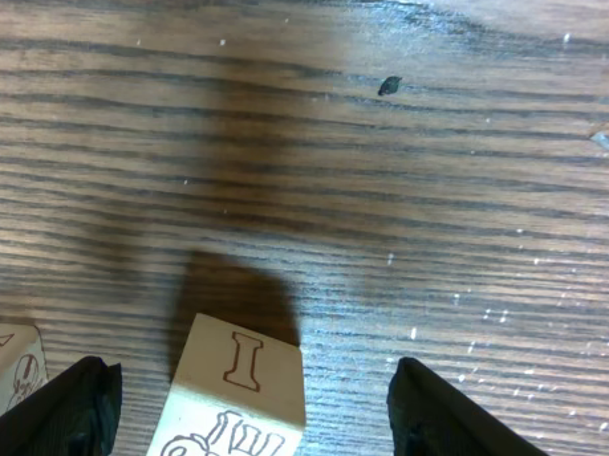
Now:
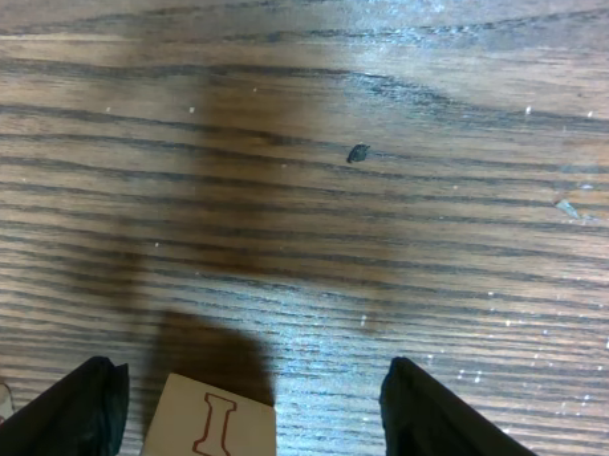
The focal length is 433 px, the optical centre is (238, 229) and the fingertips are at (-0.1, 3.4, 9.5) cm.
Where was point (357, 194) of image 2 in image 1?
[387, 128]
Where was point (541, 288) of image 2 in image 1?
[572, 225]
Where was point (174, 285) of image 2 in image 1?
[201, 224]
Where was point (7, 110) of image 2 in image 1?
[37, 45]
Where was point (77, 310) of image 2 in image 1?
[106, 251]
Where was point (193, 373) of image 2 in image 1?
[220, 312]
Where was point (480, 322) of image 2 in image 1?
[508, 261]
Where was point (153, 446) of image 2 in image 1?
[183, 376]
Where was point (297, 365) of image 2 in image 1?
[323, 305]
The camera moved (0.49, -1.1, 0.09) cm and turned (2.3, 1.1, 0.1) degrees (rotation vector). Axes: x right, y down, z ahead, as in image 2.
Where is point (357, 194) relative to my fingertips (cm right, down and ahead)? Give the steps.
In image 1: (387, 128)
Lens distortion: small
With the camera's turn undone = (387, 128) rotated by (-2.3, -1.1, -0.1) degrees = (376, 146)
Parallax in y = 146 - 194 = -48 px
Pixels from centre = 146 - 229 = -83 px
Depth = (focal length × move down - pixels from centre × move ahead) / parallax = (433 × (-1.1) - (-83) × 0.09) / (-48) = (-476.3 - (-7.47)) / (-48) = -468.83 / (-48) = 9.8 cm
Right of the camera = (x - centre x) × depth / focal length = (357 - 238) × 9.8 / 433 = 2.7 cm
Down from the camera = (y - centre y) × depth / focal length = (194 - 229) × 9.8 / 433 = -0.8 cm
From the fingertips = (right, down, depth) - fingertips = (2.7, -0.8, 9.8) - (-0.1, 3.4, 9.5) = (2.8, -4.2, 0.3) cm
Is that point where the fingertips would close? no
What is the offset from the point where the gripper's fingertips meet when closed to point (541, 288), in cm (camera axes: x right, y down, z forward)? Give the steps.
In image 1: (572, 225)
Lens distortion: small
With the camera's turn undone = (572, 225) rotated by (-2.3, -1.1, -0.1) degrees = (559, 242)
Parallax in y = 242 - 288 = -46 px
Pixels from centre = 242 - 229 = 13 px
Depth = (focal length × move down - pixels from centre × move ahead) / parallax = (433 × (-1.1) - 13 × 0.09) / (-46) = (-476.3 - 1.17) / (-46) = -477.47 / (-46) = 10.4 cm
Right of the camera = (x - centre x) × depth / focal length = (541 - 238) × 10.4 / 433 = 7.3 cm
Down from the camera = (y - centre y) × depth / focal length = (288 - 229) × 10.4 / 433 = 1.4 cm
From the fingertips = (right, down, depth) - fingertips = (7.3, 1.4, 10.4) - (-0.1, 3.4, 9.5) = (7.4, -2.0, 0.9) cm
Is that point where the fingertips would close? no
